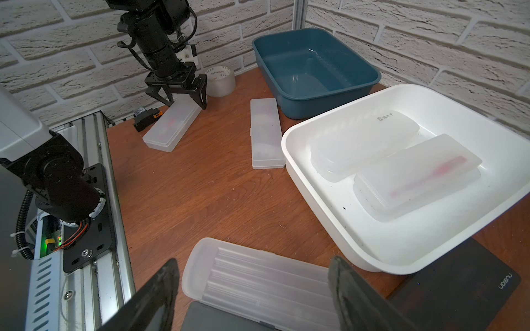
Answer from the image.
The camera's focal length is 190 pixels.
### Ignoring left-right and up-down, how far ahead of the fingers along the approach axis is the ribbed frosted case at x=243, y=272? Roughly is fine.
10 centimetres.

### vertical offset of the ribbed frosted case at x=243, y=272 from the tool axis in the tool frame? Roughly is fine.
Down by 15 centimetres.

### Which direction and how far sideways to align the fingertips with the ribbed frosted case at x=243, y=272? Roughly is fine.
Left by 2 centimetres.

